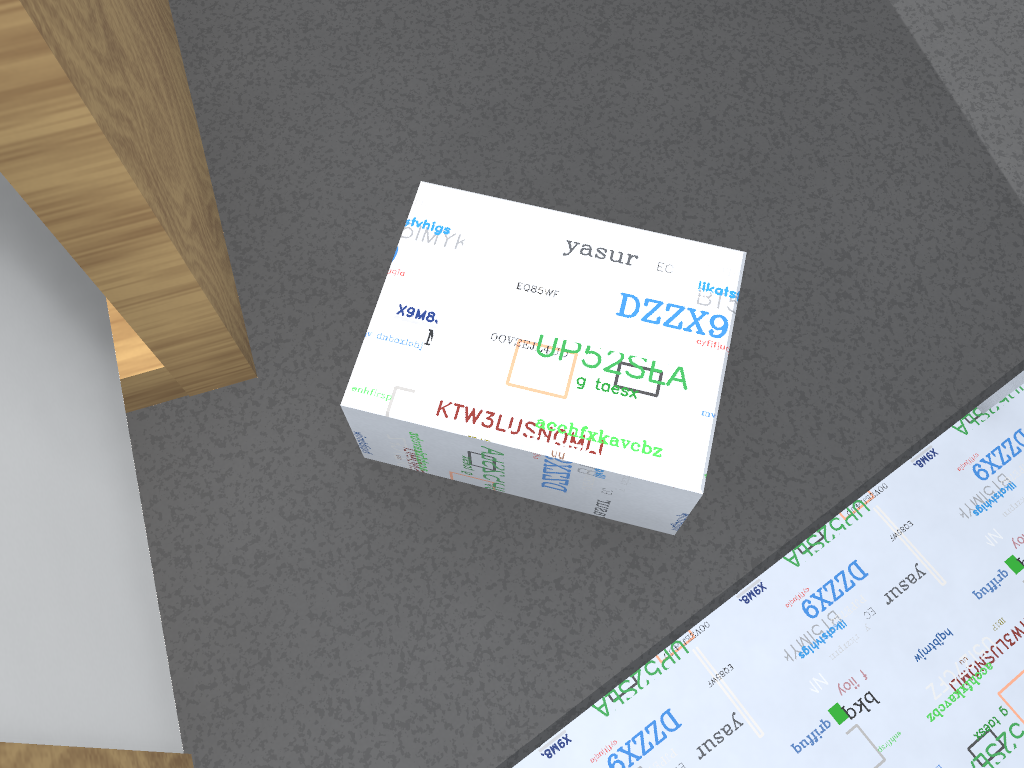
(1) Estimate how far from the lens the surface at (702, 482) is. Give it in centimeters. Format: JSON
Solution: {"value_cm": 17.9}
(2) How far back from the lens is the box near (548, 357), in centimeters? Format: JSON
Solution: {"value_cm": 19.0}
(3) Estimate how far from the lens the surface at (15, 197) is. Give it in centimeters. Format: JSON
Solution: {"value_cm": 17.5}
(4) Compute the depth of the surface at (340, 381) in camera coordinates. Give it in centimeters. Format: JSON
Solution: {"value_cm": 22.6}
